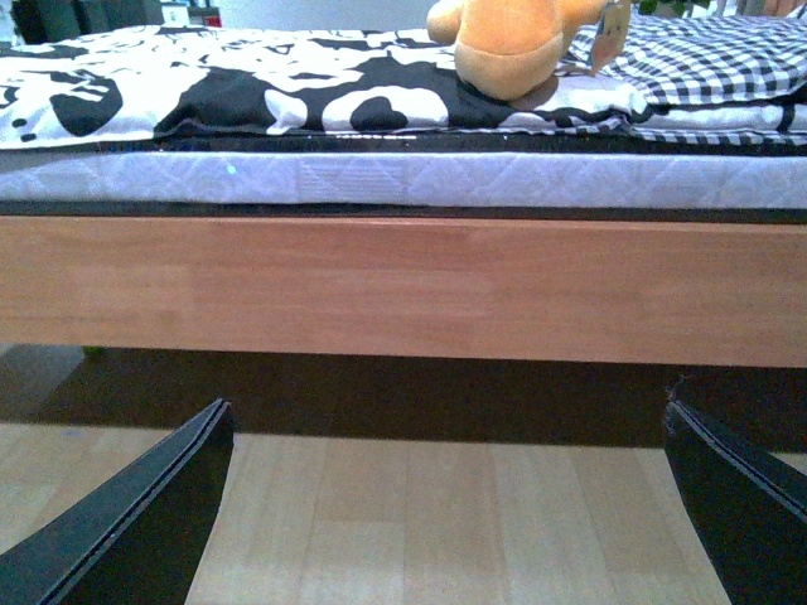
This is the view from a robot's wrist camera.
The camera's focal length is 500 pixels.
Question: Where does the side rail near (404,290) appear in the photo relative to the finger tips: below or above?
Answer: The side rail near (404,290) appears above the finger tips in the photo.

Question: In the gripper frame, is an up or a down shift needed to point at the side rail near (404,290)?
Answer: It's down.

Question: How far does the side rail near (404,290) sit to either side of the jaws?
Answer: Approximately 0.009 metres to the left.

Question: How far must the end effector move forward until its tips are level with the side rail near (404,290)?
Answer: Estimated 0.408 metres.

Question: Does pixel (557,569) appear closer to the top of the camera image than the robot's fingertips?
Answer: No.

